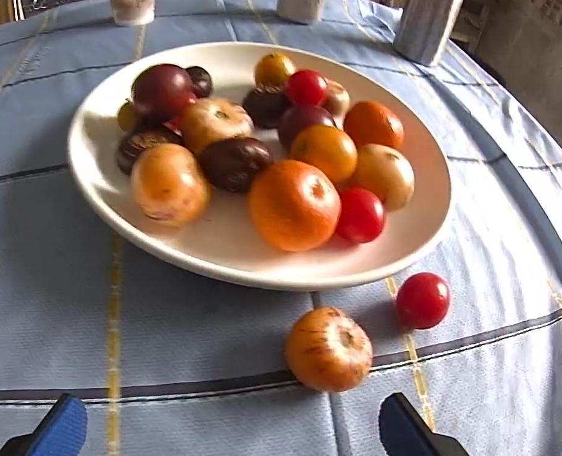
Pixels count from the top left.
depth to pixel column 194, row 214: 18.8 centimeters
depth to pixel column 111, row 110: 24.9 centimeters
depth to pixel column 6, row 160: 23.7 centimeters
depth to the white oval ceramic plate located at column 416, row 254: 18.8 centimeters
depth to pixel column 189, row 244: 19.5 centimeters
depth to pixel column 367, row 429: 16.2 centimeters
